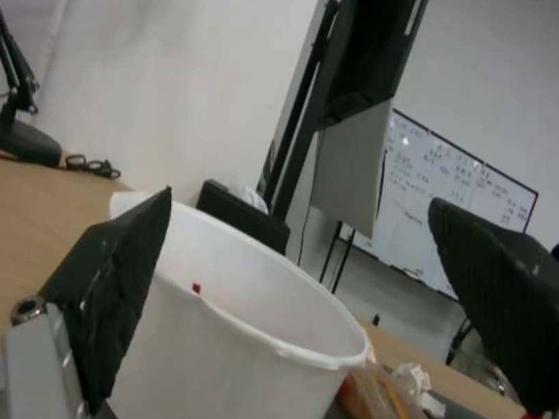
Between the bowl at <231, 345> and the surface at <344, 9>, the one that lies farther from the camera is the surface at <344, 9>.
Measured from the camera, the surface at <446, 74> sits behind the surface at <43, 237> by 2.58 meters.
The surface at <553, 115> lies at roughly 3.04 meters from the camera.
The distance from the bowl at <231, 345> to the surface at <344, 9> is 0.90 meters.
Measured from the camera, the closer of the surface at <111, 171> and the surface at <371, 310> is the surface at <111, 171>.
